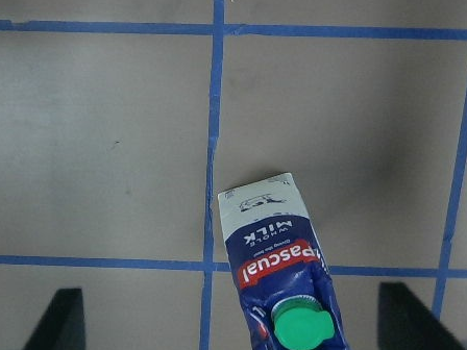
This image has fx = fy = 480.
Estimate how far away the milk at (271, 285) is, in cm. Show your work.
Physical size ≈ 5.8 cm
Edge pixels: (238, 295), (327, 269)
Apparent size = sqrt((327 - 238)^2 + (295 - 269)^2) = 93 px
Distance = focal length * physical size / apparent size = 480 * 5.8 / 93 = 29.9 cm
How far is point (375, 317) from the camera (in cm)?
50.2
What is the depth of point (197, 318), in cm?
50.8
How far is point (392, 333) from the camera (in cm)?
13.4
